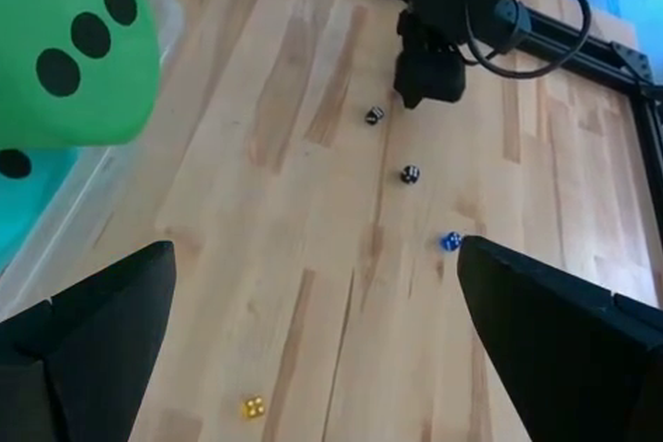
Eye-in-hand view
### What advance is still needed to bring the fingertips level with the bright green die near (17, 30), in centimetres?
5.7

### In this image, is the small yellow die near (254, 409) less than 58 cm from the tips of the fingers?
Yes.

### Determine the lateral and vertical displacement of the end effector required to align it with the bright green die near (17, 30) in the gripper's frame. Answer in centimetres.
left by 9.6, up by 5.2

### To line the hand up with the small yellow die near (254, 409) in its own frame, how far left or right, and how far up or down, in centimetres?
left by 3.3, down by 21.1

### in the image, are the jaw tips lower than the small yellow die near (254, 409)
No.

